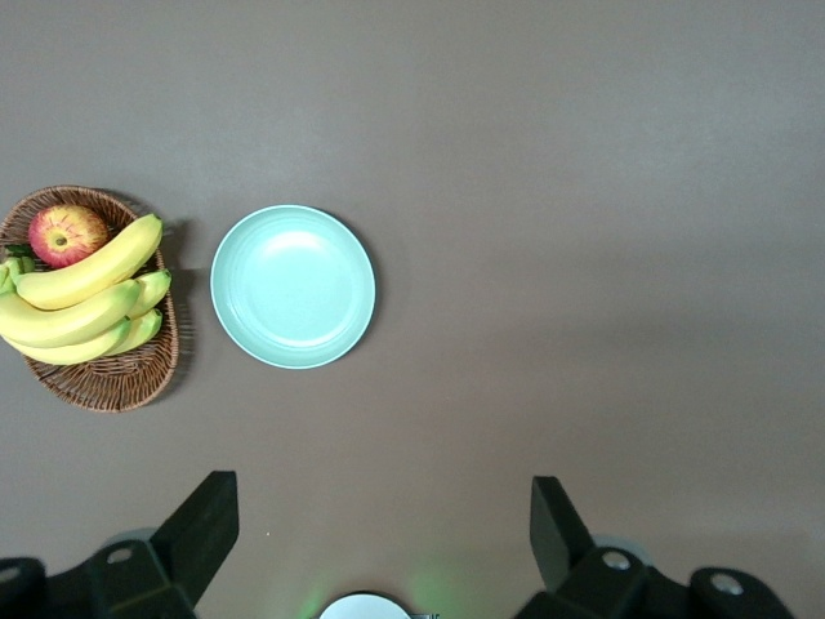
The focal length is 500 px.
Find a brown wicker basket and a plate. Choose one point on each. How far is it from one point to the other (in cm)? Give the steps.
Brown wicker basket: at (119, 383), depth ≈ 64.3 cm
Plate: at (293, 277), depth ≈ 61.6 cm
Difference across the image ≈ 27.0 cm
Depth difference = 64.3 - 61.6 = 2.7 cm
Straight-line distance = √(difference across the image² + depth difference²) = √(27.0² + 2.7²) = 27.1 cm
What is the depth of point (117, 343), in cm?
57.3
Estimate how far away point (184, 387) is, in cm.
65.8
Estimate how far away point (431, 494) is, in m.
0.68
